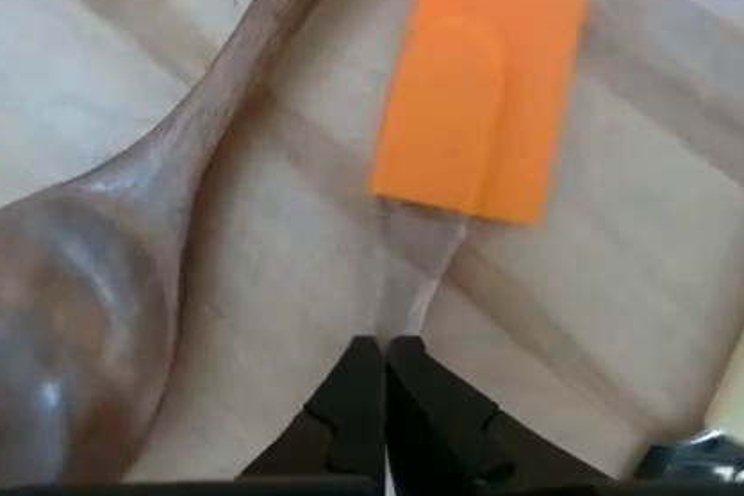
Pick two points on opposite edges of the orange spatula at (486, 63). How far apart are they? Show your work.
Actual size: about 2.9 cm
Endpoints: (402, 45), (568, 82)
Apparent size = sqrt((568 - 402)^2 + (82 - 45)^2) = 170 px
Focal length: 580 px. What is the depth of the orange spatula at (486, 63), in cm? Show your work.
Depth = focal length * actual size / apparent size = 580 * 2.9 / 170 = 9.9 cm
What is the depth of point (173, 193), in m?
0.107
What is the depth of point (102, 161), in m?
0.115
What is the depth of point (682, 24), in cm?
9.9
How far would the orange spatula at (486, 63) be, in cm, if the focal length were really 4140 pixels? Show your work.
Depth = focal length * actual size / apparent size = 4140 * 2.9 / 170 = 70.6 cm
